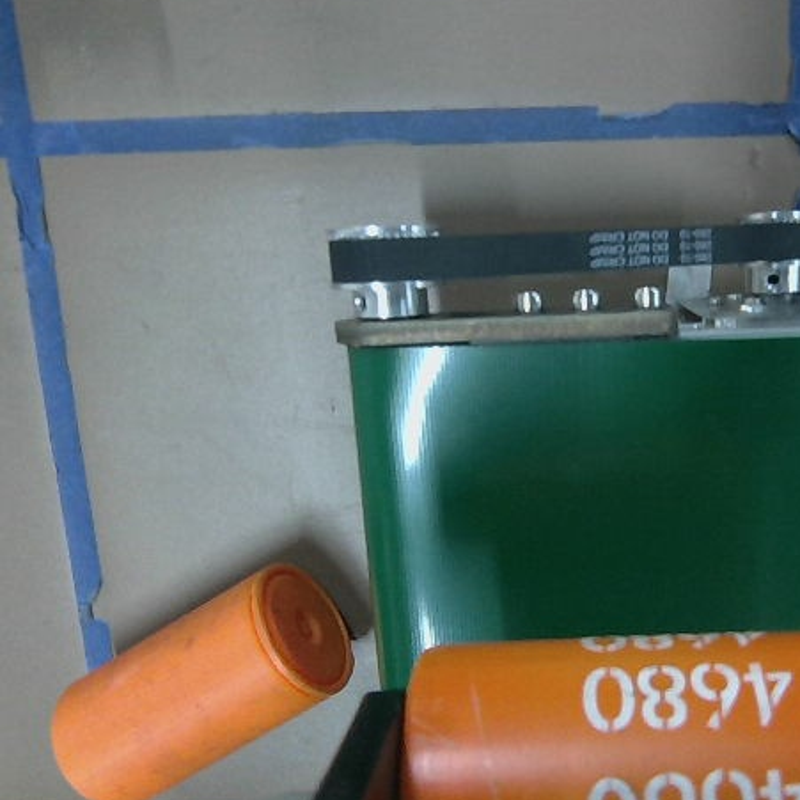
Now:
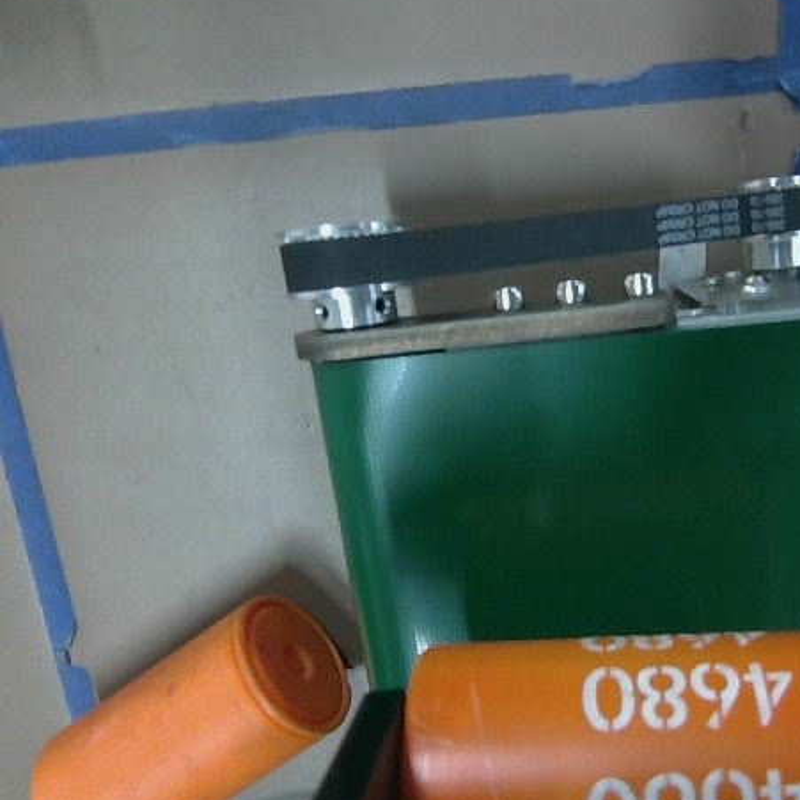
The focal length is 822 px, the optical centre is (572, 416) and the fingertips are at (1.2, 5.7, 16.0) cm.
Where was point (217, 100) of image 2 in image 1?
[276, 108]
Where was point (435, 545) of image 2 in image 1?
[448, 524]
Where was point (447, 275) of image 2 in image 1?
[476, 278]
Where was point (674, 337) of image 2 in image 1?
[677, 346]
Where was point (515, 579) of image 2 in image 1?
[520, 561]
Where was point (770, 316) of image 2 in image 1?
[764, 333]
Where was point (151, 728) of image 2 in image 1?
[168, 677]
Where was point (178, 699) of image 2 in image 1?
[195, 651]
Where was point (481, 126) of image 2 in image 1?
[513, 148]
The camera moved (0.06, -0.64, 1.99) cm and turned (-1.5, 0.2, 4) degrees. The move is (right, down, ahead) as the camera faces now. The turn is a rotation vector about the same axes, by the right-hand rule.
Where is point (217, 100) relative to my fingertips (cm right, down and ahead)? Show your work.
Match in image 1: (276, 108)
Lens distortion: small
Corrected for the turn = (276, 108) rotated by (1.5, -0.2, -4) degrees = (248, 105)
Disparity in x = 248 - 217 = 31 px
Pixels from centre = 248 - 572 = -324 px
Depth = (focal length × move right - pixels from centre × move ahead) / disparity = (822 × 0.06 - (-324) × 1.99) / 31 = (49.32 - (-644.76)) / 31 = 694.08 / 31 = 22.4 cm
Right of the camera = (x - centre x) × depth / focal length = (217 - 572) × 22.4 / 822 = -9.7 cm
Down from the camera = (y - centre y) × depth / focal length = (100 - 416) × 22.4 / 822 = -8.6 cm
From the fingertips = (right, down, depth) - fingertips = (-9.7, -8.6, 22.4) - (1.2, 5.7, 16.0) = (-10.9, -14.3, 6.4) cm
Between the fingers? no
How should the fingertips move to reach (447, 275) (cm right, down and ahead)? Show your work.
Match in image 1: (476, 278)
Lens distortion: small
Corrected for the turn = (476, 278) rotated by (1.5, -0.2, -4) degrees = (462, 263)
Disparity in x = 462 - 447 = 15 px
Pixels from centre = 462 - 572 = -110 px
Depth = (focal length × move right - pixels from centre × move ahead) / disparity = (822 × 0.06 - (-110) × 1.99) / 15 = (49.32 - (-218.9)) / 15 = 268.22 / 15 = 17.9 cm
Right of the camera = (x - centre x) × depth / focal length = (447 - 572) × 17.9 / 822 = -2.7 cm
Down from the camera = (y - centre y) × depth / focal length = (275 - 416) × 17.9 / 822 = -3.1 cm
From the fingertips = (right, down, depth) - fingertips = (-2.7, -3.1, 17.9) - (1.2, 5.7, 16.0) = (-3.9, -8.8, 1.9) cm
Between the fingers? no
